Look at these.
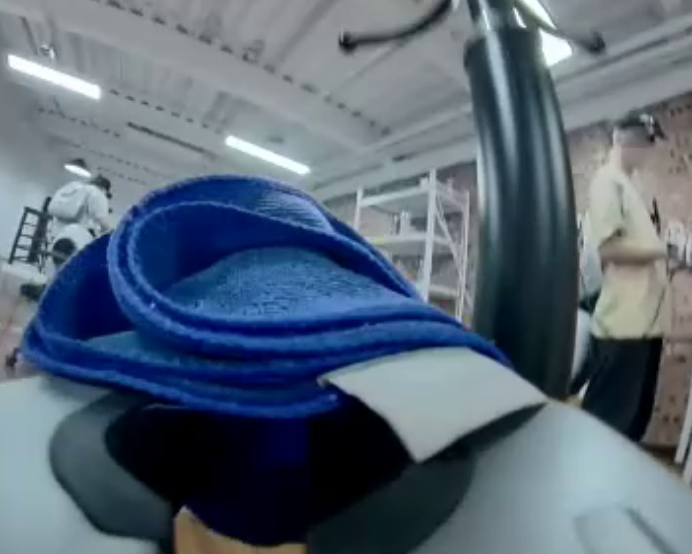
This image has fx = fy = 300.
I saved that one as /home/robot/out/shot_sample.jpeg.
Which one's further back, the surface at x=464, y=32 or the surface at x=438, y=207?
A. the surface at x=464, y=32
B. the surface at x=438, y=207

B

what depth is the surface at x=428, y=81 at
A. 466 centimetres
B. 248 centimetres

B

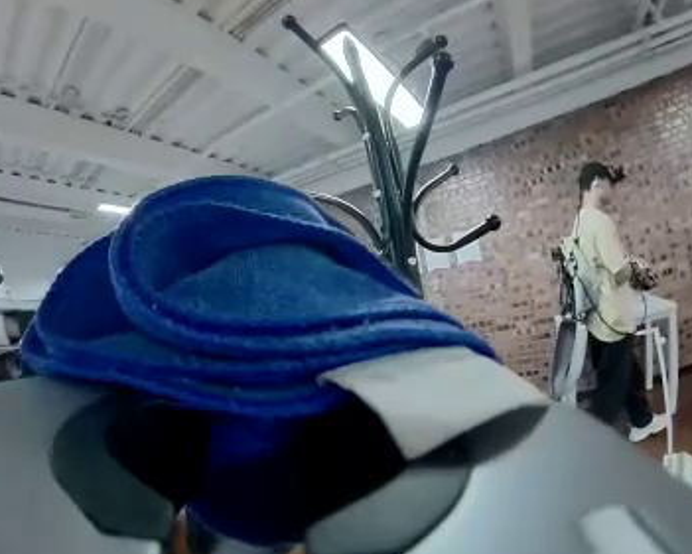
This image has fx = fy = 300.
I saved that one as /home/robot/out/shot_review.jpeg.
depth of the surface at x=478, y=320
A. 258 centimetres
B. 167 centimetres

A

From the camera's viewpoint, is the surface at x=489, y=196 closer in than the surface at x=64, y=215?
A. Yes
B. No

A

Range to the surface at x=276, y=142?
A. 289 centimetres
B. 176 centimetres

A

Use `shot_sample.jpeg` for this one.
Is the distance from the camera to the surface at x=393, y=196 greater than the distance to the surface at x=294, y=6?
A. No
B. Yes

B

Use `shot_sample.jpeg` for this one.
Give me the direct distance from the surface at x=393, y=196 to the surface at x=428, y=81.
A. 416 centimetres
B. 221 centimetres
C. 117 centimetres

C

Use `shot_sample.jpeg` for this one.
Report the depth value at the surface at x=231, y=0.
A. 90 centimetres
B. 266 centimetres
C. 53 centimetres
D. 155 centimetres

D

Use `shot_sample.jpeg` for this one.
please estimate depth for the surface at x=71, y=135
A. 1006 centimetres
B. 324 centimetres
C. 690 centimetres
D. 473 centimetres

B

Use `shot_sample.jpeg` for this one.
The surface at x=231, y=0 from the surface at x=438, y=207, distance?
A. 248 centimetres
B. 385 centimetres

A

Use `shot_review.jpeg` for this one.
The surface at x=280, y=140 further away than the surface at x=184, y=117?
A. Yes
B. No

A

